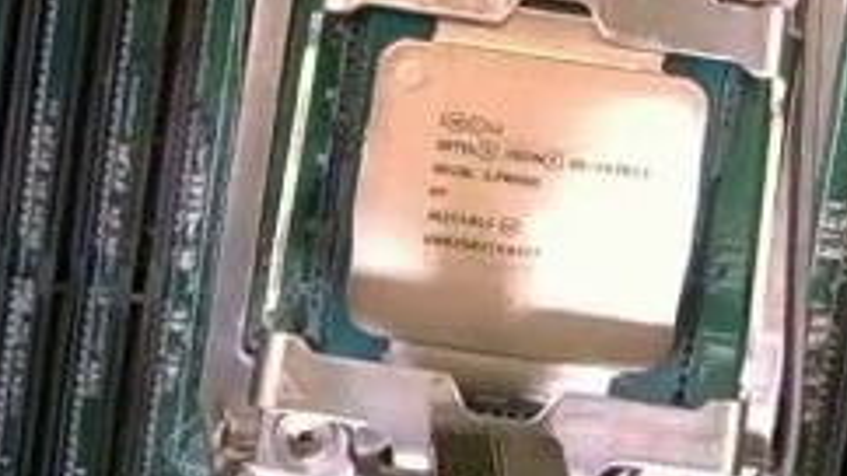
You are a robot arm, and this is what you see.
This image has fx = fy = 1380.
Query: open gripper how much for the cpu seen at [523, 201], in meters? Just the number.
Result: 0.043
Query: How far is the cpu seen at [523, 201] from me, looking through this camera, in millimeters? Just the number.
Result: 174
